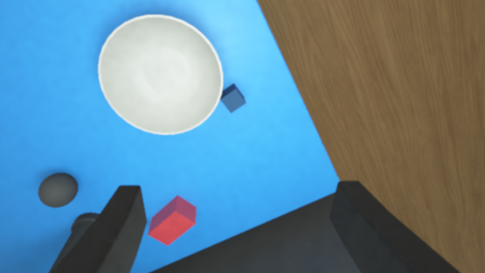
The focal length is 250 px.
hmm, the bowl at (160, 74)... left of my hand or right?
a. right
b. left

b

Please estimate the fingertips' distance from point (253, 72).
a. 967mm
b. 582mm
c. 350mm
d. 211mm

c

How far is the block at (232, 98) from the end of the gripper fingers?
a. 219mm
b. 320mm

b

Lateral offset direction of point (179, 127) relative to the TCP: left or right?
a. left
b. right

a

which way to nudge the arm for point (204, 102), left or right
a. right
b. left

b

